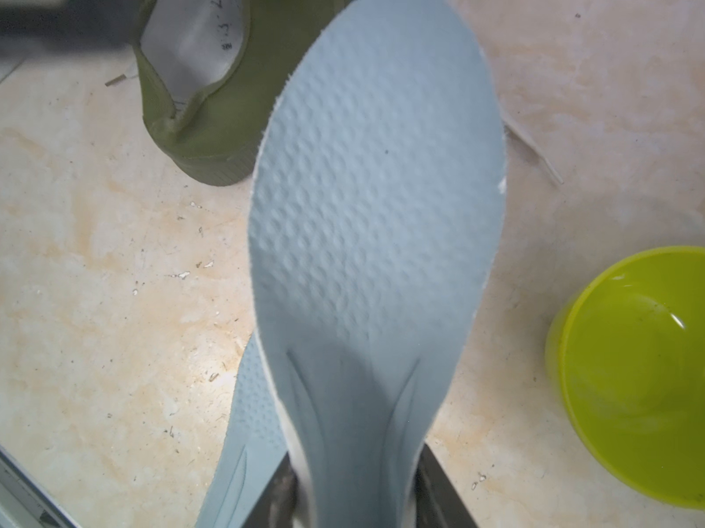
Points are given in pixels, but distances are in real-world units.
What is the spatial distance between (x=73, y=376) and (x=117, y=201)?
134 millimetres

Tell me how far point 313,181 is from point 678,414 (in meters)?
0.24

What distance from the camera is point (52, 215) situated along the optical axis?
0.839 ft

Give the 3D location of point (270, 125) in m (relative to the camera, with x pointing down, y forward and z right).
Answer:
(-0.031, 0.073, -0.019)

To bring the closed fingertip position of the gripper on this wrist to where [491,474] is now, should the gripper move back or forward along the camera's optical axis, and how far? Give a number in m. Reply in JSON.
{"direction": "forward", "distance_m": 0.089}

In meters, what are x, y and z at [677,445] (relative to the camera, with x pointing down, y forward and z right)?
(0.091, 0.151, 0.177)

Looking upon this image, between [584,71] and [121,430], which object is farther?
[121,430]

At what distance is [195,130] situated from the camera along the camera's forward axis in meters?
0.18

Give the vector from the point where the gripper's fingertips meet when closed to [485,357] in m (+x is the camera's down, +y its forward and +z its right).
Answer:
(0.003, 0.098, 0.085)

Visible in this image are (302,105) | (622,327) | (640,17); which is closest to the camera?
(302,105)

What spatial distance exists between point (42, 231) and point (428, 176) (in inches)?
12.99

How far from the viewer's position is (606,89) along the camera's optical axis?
200 millimetres

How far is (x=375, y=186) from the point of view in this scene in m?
0.07

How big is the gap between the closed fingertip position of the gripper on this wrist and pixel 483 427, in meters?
0.13

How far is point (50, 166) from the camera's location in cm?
26.1

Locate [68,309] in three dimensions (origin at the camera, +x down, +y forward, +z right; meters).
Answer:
(0.035, 0.244, -0.228)

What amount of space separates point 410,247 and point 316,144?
33mm

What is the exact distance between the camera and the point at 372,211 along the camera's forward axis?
0.243 feet

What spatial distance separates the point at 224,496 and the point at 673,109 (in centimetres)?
39.0

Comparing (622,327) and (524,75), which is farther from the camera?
(524,75)

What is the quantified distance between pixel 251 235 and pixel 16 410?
31.9 centimetres

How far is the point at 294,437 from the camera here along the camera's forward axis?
7.1 cm

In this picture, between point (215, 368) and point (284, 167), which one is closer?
point (284, 167)

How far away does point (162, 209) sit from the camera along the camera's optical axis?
0.790ft

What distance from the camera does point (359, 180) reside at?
74 mm

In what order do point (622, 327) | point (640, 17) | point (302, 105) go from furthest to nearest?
1. point (640, 17)
2. point (622, 327)
3. point (302, 105)

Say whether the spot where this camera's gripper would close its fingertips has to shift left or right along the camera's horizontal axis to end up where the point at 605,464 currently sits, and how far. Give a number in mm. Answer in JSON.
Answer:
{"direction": "right", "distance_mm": 115}
